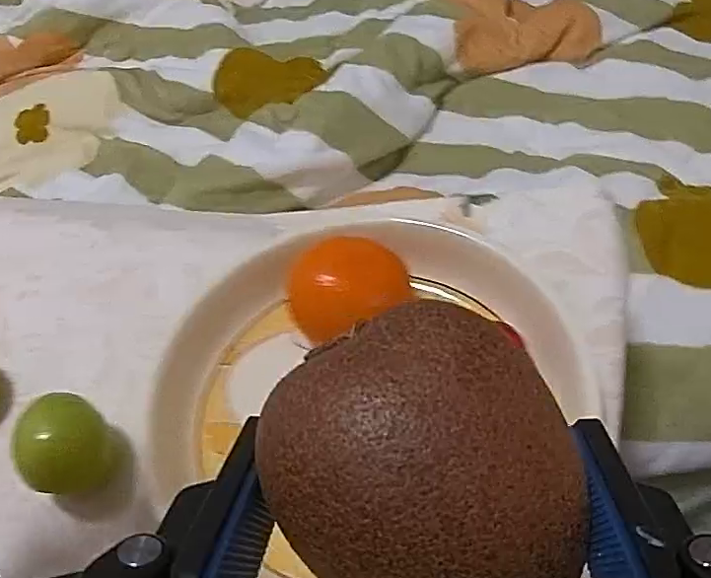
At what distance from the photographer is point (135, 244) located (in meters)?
0.374

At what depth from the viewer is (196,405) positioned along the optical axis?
284 mm

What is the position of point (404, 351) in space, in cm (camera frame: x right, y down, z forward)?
(0.8, 1.0, 9.5)

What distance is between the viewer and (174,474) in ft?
0.824

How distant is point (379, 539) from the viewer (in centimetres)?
8.4

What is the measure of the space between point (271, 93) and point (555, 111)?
35.0cm

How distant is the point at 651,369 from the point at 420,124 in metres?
0.403

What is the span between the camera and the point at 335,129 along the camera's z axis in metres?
0.615

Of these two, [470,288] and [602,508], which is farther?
[470,288]

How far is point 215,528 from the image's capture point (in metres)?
0.085

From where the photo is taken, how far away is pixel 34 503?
27.3cm

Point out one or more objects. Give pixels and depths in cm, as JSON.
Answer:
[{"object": "brown kiwi", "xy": [420, 475], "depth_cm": 8.4}, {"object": "striped quilt", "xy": [341, 81], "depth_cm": 66.1}, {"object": "plate", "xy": [193, 347], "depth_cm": 28.9}, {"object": "white tablecloth", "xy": [75, 278], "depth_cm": 36.3}]

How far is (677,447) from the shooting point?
15.66 inches

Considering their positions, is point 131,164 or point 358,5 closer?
point 131,164

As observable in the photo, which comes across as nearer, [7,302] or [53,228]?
[7,302]

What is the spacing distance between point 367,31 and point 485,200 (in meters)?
0.559

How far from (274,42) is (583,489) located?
882mm

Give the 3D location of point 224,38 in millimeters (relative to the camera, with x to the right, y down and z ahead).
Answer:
(-194, -354, 800)
